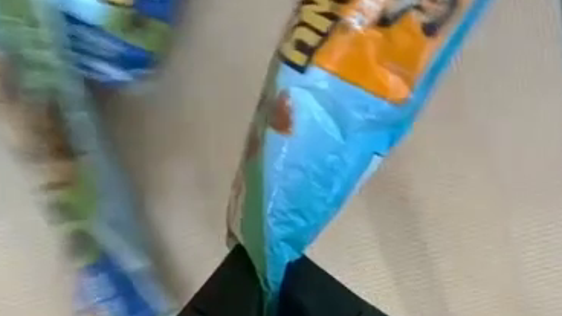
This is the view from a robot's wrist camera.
**Is the blue-and-orange granola bar near <379, 70> at less than 20 cm from the camera? Write 1 for yes and 0 for no.**
1

**Along the viewing direction, how far away is the spot at pixel <399, 301>, in cm?**
The camera is separated from the spot at pixel <399, 301> by 18.1 cm.

**Which sits in front relative to the camera, the spot at pixel <96, 34> or the spot at pixel <355, 248>?**
Of the spot at pixel <96, 34> and the spot at pixel <355, 248>, the one in front from the camera's view is the spot at pixel <96, 34>.

**How far would I have to move to get from the spot at pixel <96, 34> to the blue-and-orange granola bar near <379, 70> in a straight line, in cm?**
Taking depth into account, the spot at pixel <96, 34> and the blue-and-orange granola bar near <379, 70> are 8.2 cm apart.

**Find the depth of the spot at pixel <173, 205>. I need it in cm.**
The distance between the lens and the spot at pixel <173, 205> is 16.6 cm.

**Depth to the spot at pixel <538, 72>, please. I need it in cm.**
Seen from the camera, the spot at pixel <538, 72> lies at a depth of 16.8 cm.

